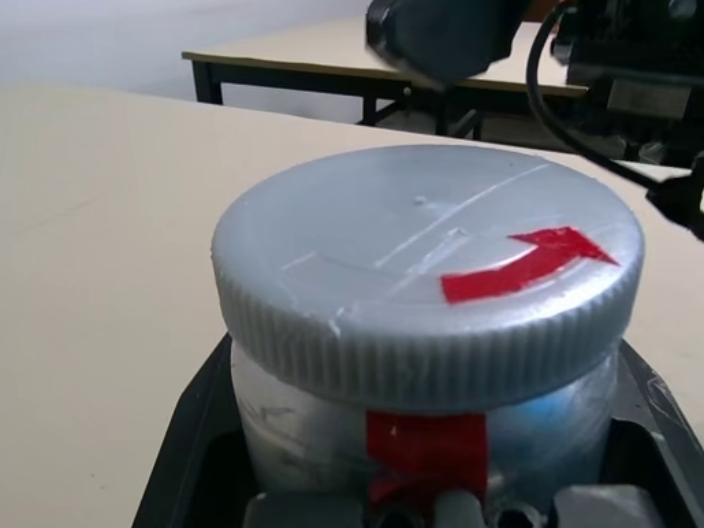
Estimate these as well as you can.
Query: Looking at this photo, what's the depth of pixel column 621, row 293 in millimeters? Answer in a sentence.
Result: The distance from the camera to pixel column 621, row 293 comes out to 62 mm.
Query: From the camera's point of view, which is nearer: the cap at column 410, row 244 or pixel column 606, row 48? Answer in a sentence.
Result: When the cap at column 410, row 244 and pixel column 606, row 48 are compared by distance to the camera, the closer is the cap at column 410, row 244.
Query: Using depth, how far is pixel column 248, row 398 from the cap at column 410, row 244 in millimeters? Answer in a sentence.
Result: The actual distance between pixel column 248, row 398 and the cap at column 410, row 244 is close to 32 mm.
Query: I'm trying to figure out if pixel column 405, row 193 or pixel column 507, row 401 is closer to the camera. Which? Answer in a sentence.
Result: Of pixel column 507, row 401 and pixel column 405, row 193, the one nearer the lens is pixel column 507, row 401.
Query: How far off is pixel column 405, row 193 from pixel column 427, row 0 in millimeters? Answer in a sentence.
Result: Pixel column 405, row 193 lies at a distance from pixel column 427, row 0 of about 48 mm.
